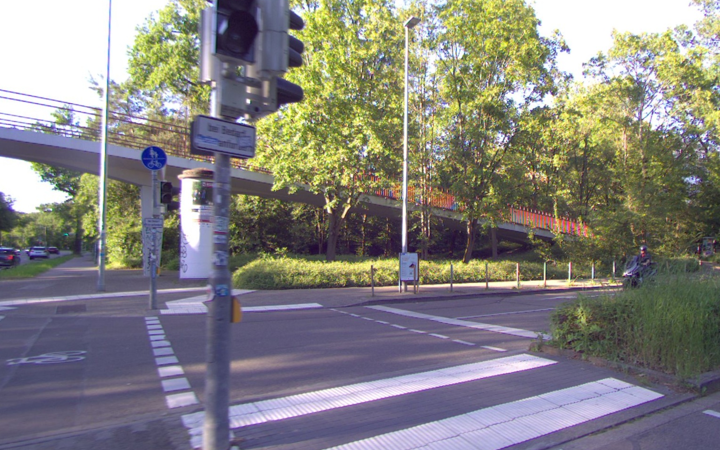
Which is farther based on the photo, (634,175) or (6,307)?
(634,175)

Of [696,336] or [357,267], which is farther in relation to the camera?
[357,267]

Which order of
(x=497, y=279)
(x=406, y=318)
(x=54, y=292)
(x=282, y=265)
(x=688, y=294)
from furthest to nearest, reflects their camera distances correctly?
(x=497, y=279) > (x=282, y=265) > (x=54, y=292) > (x=406, y=318) > (x=688, y=294)

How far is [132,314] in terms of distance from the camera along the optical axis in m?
10.6

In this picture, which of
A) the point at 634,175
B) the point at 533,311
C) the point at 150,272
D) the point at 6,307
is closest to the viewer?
the point at 533,311

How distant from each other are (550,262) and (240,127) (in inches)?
974

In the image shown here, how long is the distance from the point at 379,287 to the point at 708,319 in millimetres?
10655

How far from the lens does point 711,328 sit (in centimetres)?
522

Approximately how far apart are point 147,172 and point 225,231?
16.6m

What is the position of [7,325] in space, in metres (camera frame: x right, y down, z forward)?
(-6.58, 1.82, 9.21)

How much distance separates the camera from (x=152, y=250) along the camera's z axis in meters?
21.2

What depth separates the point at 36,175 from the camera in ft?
224

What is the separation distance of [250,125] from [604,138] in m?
43.0

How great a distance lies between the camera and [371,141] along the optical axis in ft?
51.6

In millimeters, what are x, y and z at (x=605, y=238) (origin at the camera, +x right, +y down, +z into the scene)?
(13665, 707, 24910)

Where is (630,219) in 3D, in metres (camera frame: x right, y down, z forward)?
(15.02, -0.31, 24.74)

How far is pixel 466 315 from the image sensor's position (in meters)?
9.85

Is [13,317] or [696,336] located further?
[13,317]

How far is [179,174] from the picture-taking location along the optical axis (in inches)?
720

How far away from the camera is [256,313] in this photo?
10.3 m

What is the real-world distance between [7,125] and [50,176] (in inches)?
2284

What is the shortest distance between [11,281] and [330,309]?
40.3 feet

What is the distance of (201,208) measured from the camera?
58.1 feet
